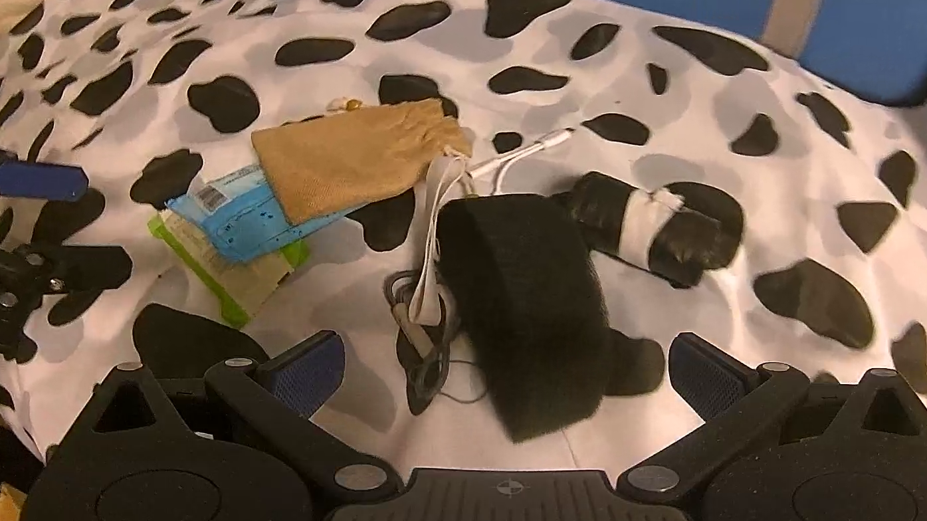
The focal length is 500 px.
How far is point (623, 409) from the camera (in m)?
0.214
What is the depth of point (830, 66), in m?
0.383
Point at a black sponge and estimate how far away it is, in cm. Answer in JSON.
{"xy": [514, 256], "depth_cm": 19.6}
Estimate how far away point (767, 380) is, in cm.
8.3
